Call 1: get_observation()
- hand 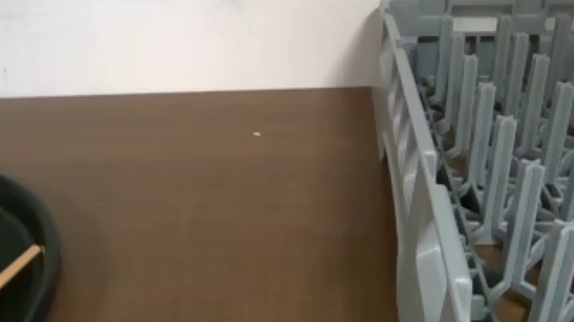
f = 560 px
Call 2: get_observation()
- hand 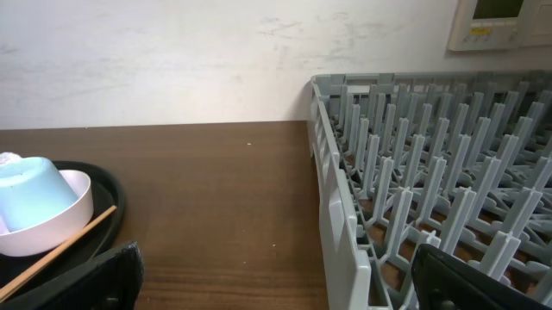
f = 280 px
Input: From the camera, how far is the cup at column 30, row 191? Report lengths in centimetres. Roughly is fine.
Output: approximately 30 cm
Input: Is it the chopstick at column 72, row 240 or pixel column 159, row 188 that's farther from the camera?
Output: pixel column 159, row 188
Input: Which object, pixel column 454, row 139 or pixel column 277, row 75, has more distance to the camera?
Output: pixel column 277, row 75
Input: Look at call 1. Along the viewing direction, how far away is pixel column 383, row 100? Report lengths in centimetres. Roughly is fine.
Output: approximately 47 cm
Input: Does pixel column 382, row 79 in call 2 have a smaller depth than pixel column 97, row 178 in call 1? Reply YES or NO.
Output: NO
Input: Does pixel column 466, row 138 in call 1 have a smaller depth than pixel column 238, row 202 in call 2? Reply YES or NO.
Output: NO
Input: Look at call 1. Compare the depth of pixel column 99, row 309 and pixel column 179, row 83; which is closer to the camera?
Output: pixel column 99, row 309
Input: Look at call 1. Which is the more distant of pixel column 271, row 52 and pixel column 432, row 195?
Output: pixel column 271, row 52
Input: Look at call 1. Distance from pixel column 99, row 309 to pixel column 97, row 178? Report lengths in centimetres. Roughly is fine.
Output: approximately 16 cm
